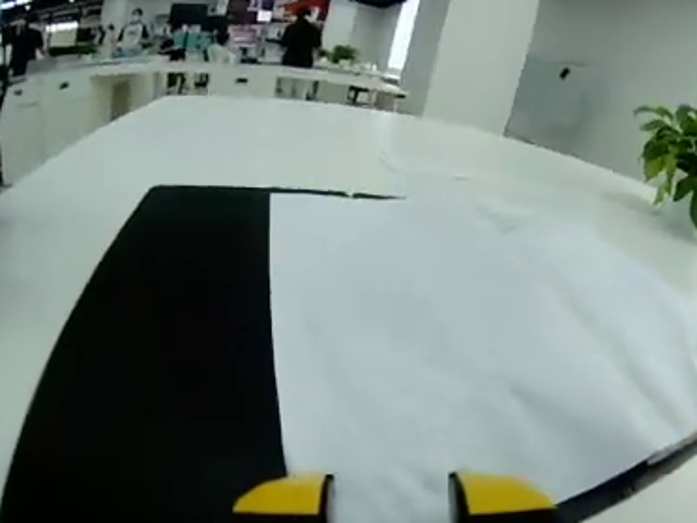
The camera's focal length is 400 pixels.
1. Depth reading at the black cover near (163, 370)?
Approx. 0.151 m
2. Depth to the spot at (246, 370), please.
Approx. 0.160 m
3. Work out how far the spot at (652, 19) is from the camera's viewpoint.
Approx. 1.898 m
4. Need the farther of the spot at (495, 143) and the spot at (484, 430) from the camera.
The spot at (495, 143)
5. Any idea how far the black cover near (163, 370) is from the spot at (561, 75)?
Approx. 3.694 m
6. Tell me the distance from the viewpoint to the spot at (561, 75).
Approx. 2.822 m
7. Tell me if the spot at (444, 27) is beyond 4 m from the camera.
No
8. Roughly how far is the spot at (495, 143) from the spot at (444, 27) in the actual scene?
Approx. 1.963 m
